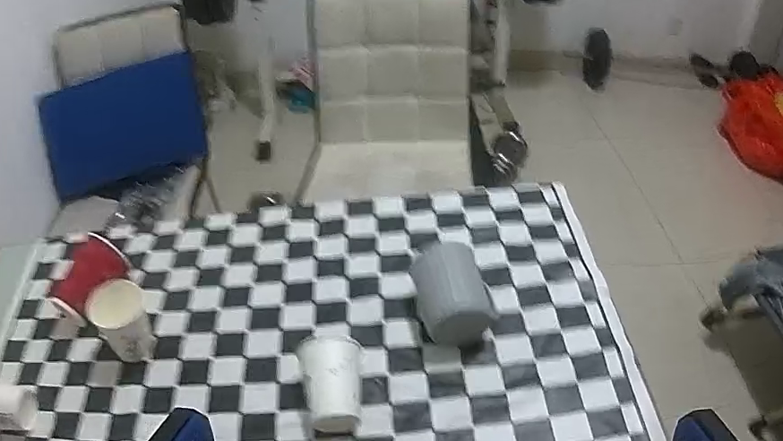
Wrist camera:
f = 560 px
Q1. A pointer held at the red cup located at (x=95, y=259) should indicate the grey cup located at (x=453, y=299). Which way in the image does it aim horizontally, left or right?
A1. right

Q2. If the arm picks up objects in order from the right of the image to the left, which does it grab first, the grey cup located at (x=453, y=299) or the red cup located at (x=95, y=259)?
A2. the grey cup

